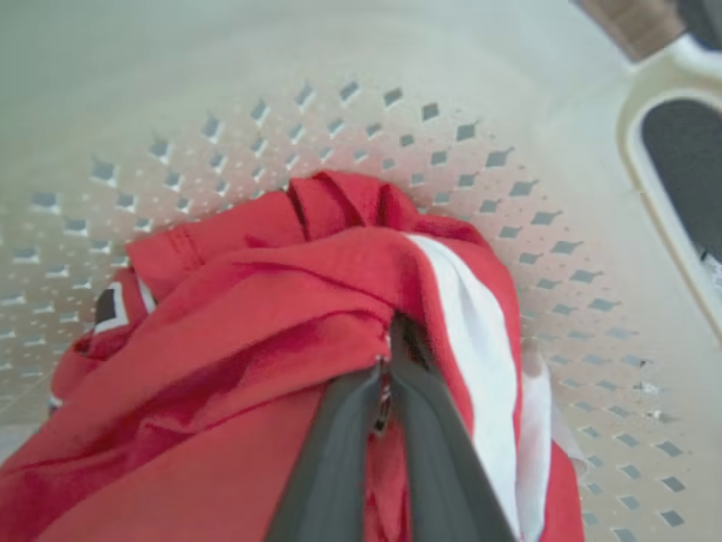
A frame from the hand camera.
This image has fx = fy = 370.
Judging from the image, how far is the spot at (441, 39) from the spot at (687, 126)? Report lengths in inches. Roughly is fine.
9 inches

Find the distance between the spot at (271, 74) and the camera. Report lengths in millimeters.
85 millimeters

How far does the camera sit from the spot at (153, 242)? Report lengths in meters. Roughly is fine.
0.11 meters

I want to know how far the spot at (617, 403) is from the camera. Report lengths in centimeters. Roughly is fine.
13 centimeters

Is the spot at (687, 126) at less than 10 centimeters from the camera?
no

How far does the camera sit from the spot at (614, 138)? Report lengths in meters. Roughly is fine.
0.09 meters

